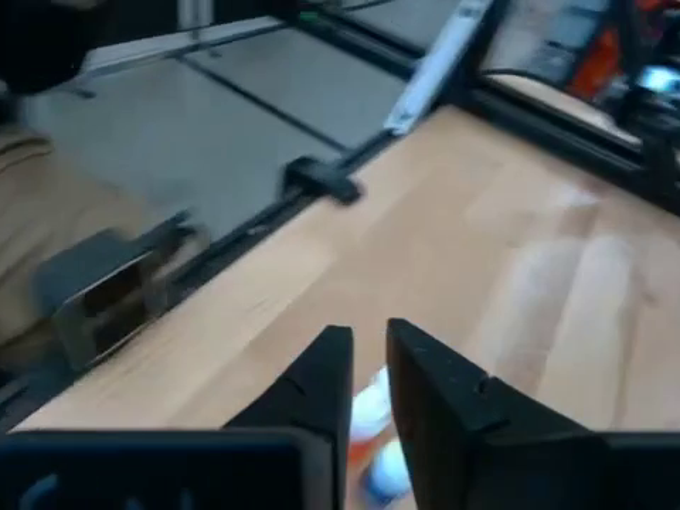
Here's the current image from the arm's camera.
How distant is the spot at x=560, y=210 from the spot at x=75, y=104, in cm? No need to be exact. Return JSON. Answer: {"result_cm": 191}
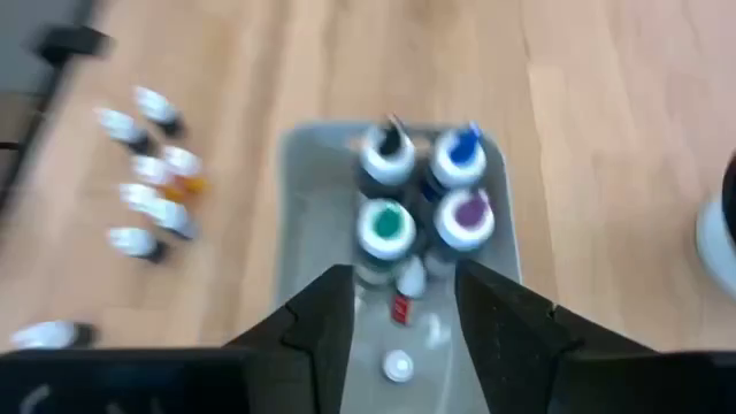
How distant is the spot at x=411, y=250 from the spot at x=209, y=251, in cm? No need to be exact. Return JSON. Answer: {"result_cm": 16}
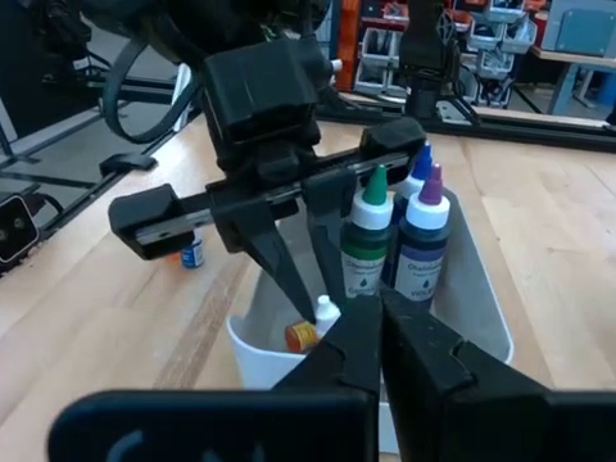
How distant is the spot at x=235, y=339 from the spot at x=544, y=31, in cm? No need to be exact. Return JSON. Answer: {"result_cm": 234}
